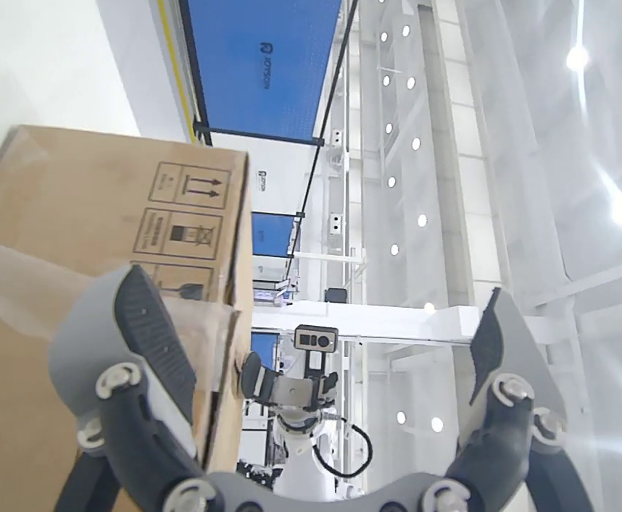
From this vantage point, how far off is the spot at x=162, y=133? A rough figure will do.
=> 237 cm.
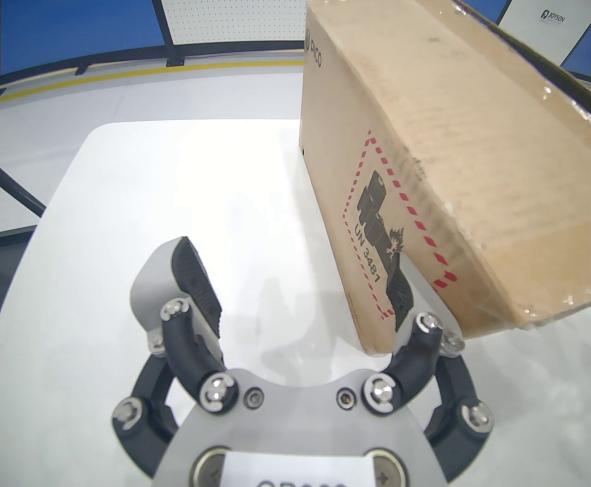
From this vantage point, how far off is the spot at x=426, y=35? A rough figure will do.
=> 14 cm.
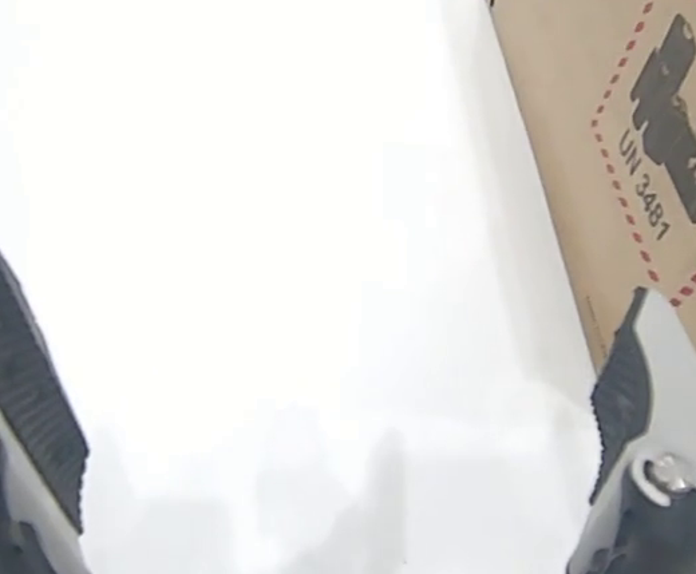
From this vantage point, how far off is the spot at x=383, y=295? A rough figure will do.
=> 30 cm.
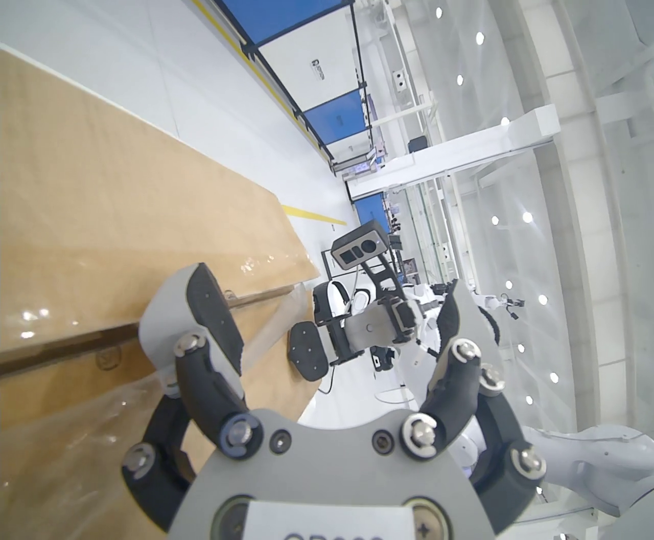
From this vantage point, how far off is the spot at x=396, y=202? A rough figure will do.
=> 685 cm.
